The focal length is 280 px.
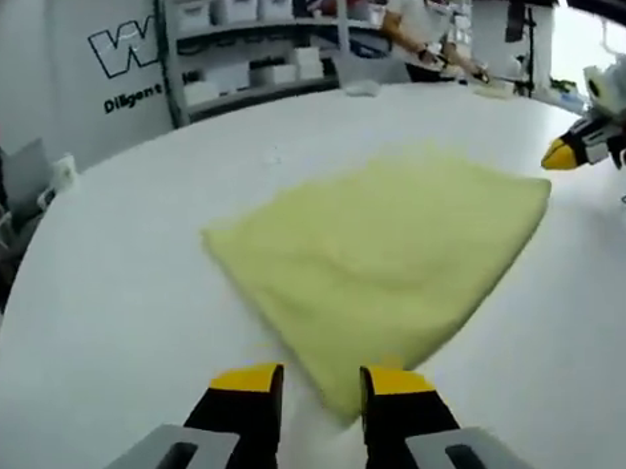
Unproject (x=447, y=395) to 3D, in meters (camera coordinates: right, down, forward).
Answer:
(0.075, 0.090, 0.127)

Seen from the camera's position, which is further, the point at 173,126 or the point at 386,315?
the point at 173,126

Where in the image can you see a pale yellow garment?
(384, 254)

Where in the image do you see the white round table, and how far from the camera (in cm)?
[118,320], 19.3 cm

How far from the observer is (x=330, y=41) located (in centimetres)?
262.9

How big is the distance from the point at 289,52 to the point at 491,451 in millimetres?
2721

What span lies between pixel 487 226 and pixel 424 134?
0.332 meters

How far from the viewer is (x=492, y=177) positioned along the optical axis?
1.061 feet

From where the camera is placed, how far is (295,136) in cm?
54.1

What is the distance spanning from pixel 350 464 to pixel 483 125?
0.734m

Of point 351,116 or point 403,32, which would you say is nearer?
point 351,116

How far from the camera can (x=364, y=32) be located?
279.1cm

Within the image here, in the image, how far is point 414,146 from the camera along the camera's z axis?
1.458ft

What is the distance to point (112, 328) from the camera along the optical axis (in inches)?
7.31

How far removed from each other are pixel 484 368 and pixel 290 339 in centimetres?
12.4

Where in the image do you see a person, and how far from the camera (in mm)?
[424,21], 1211 mm

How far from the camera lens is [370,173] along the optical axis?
35.4 cm

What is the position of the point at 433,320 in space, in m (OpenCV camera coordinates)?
(0.077, 0.055, 0.162)

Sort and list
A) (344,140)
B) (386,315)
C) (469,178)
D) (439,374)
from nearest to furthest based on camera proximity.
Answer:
1. (439,374)
2. (386,315)
3. (469,178)
4. (344,140)

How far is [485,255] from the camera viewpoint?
20.6 centimetres
